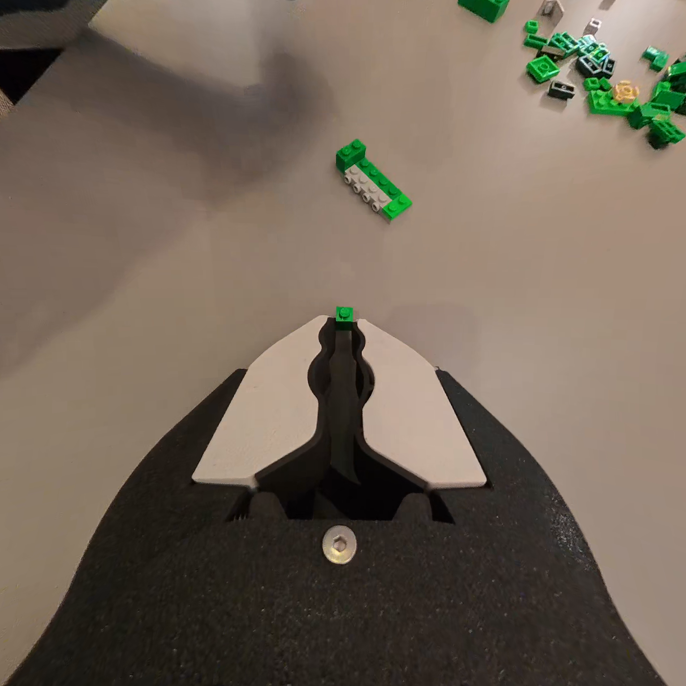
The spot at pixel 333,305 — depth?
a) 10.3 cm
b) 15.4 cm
b
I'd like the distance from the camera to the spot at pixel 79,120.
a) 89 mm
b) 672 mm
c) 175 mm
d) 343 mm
c
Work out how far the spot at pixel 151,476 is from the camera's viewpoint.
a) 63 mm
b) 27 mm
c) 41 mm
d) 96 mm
a
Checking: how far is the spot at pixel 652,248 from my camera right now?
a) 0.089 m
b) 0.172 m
b
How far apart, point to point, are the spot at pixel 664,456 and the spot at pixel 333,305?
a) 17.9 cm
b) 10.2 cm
a
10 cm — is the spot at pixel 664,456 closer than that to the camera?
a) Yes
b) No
b
